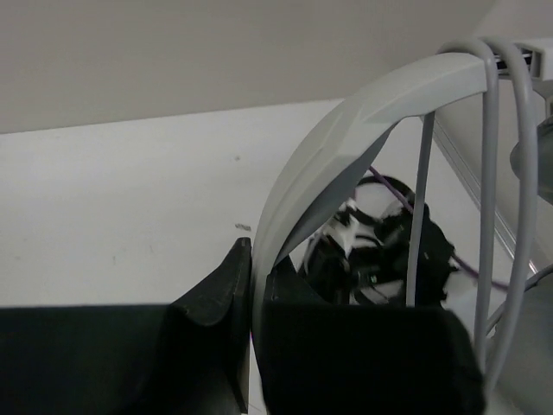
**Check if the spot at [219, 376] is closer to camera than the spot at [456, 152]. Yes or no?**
Yes.

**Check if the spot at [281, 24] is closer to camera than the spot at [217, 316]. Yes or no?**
No.

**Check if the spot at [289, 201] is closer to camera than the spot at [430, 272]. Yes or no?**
Yes.

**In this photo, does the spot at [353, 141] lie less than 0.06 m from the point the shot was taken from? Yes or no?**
No.

